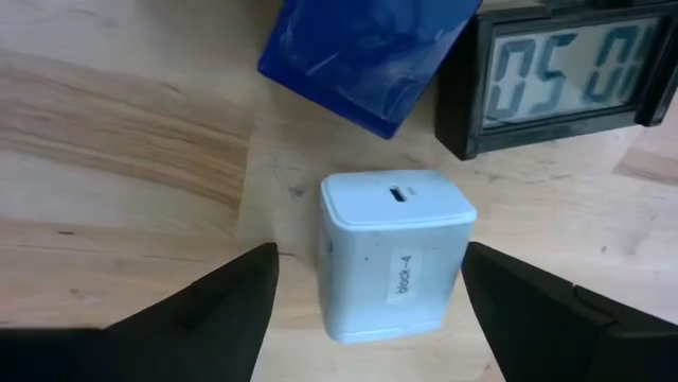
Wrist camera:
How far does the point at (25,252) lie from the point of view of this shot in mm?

89

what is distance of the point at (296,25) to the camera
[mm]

60

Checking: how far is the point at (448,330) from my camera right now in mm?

154

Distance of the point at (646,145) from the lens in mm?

119

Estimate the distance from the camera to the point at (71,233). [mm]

89

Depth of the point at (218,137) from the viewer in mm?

84

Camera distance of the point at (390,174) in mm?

98

